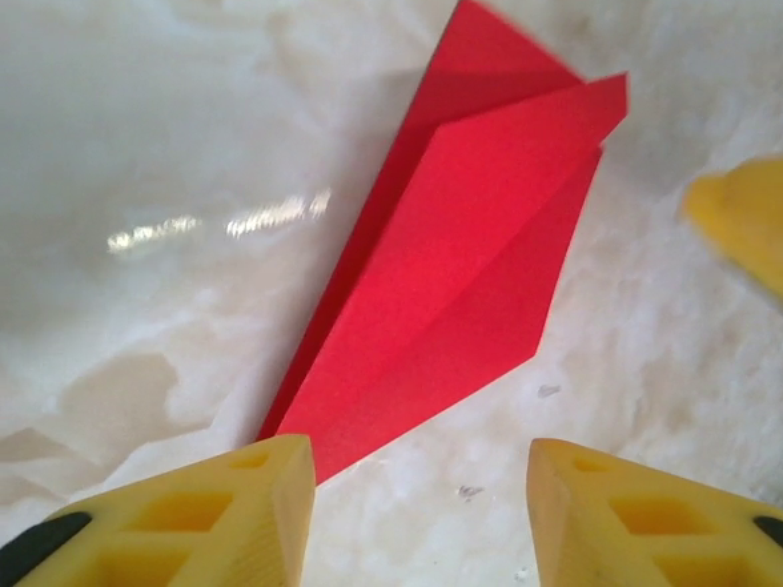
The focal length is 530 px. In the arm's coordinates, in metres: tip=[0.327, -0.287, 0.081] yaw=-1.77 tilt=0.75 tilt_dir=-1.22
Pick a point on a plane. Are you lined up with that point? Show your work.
Plane: at (466, 269)
Spot straight below the gripper: (267, 374)
Gap right in the image ~ 0.067 m
Gap up in the image ~ 0.027 m
Image right, in the arm's axes = (cos(yaw), sin(yaw)) = (cos(-1.77), sin(-1.77)) = (-0.198, -0.980)
Image up, in the arm's axes = (-sin(yaw), cos(yaw)) = (0.980, -0.198)
Move = gap right * image right + gap up * image up = 0.067 * (-0.198, -0.980) + 0.027 * (0.980, -0.198) = (0.013, -0.071) m
New position = tip + move = (0.327, -0.287) + (0.013, -0.071) = (0.340, -0.358) m
Length of the move = sqrt(0.013**2 + (-0.071)**2) = 0.072 m
Lined up (within 0.02 m)? 0.072 >= 0.02, so no
